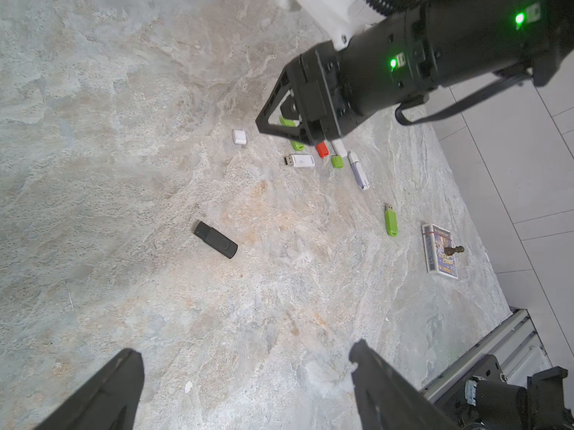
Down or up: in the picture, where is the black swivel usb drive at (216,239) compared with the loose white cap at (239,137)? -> down
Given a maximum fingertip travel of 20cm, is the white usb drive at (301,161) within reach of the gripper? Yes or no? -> no
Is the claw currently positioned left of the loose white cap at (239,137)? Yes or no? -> no
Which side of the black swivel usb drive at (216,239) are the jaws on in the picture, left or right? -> right
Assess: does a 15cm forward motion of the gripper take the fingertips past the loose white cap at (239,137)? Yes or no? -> no
